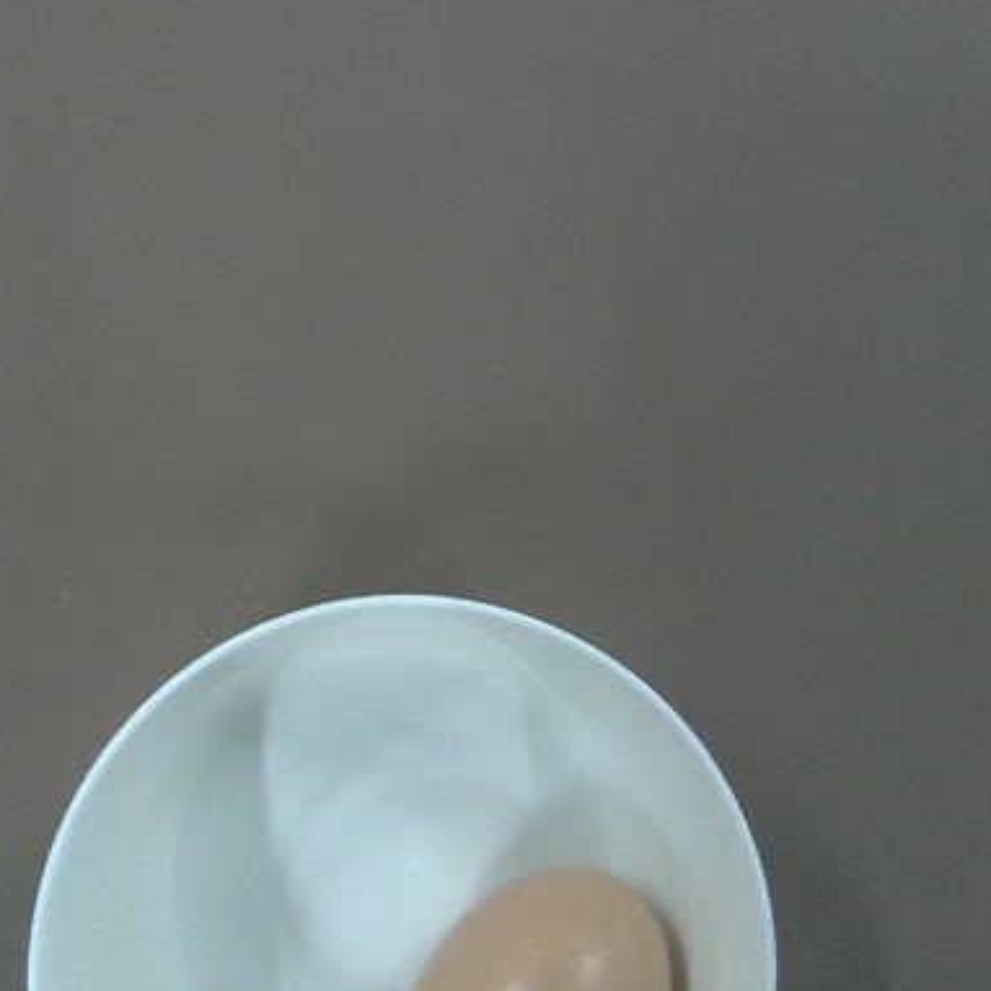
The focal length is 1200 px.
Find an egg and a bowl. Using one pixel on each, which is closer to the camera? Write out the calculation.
Egg: at (547, 956), depth ≈ 21.1 cm
Bowl: at (332, 816), depth ≈ 23.5 cm
Compare the depths: 21.1 < 23.5
Closer to the camera: egg
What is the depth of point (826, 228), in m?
0.250
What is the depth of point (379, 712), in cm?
23.7
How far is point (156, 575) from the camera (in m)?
0.239
